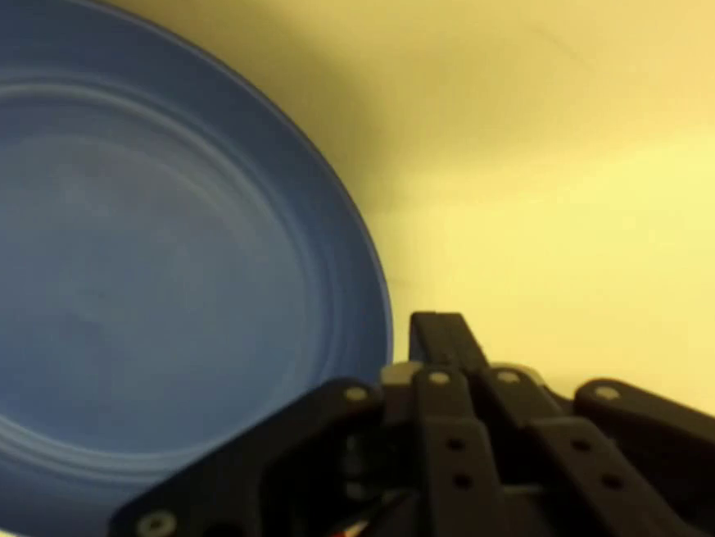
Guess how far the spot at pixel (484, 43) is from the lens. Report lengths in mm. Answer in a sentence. In this image, the depth of the spot at pixel (484, 43) is roughly 199mm.
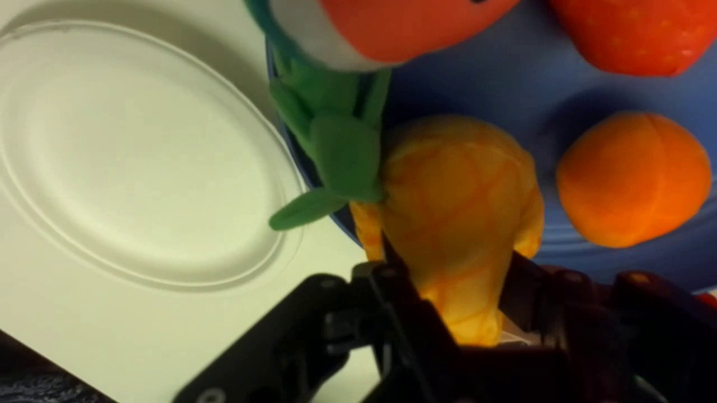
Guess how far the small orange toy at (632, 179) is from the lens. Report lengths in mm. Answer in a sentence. In this image, the depth of the small orange toy at (632, 179) is roughly 155mm.
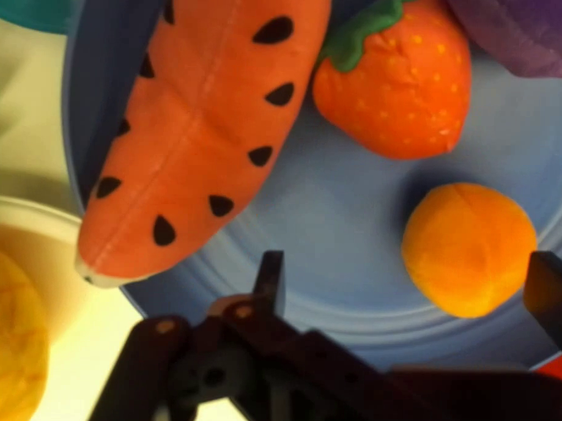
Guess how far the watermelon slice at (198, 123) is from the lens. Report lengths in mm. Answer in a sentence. In this image, the depth of the watermelon slice at (198, 123) is roughly 141mm.
